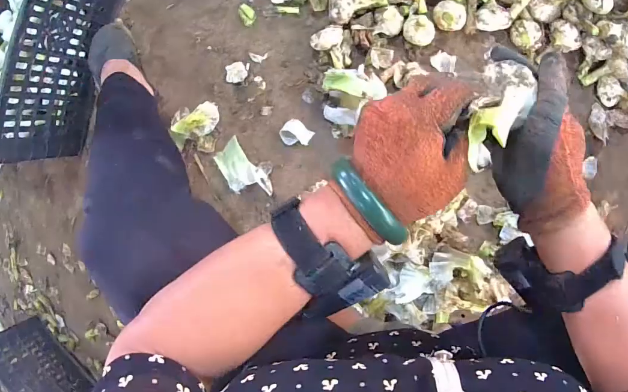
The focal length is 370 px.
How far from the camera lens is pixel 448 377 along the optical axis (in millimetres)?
186

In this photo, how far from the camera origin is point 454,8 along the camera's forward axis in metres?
0.473

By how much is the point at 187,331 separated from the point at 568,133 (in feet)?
0.949

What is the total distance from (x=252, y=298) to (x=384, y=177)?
0.114m

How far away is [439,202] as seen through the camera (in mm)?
225

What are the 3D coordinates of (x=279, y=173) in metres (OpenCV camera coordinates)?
(-0.053, -0.035, 0.575)

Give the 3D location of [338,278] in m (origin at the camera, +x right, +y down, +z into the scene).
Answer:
(0.016, 0.055, 0.242)

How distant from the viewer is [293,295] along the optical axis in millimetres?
236

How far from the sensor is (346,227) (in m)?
0.232

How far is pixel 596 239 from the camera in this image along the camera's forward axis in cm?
19.8

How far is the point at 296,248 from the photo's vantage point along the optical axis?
23.1 cm

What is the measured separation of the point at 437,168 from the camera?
208mm

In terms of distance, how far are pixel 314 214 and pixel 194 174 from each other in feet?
1.318

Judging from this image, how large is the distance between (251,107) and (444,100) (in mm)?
418

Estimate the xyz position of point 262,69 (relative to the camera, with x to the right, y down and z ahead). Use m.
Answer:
(-0.084, -0.203, 0.562)

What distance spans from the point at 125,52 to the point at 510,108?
572mm

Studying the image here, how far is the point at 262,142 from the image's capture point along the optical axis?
1.887 ft

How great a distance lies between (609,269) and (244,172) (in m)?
0.495
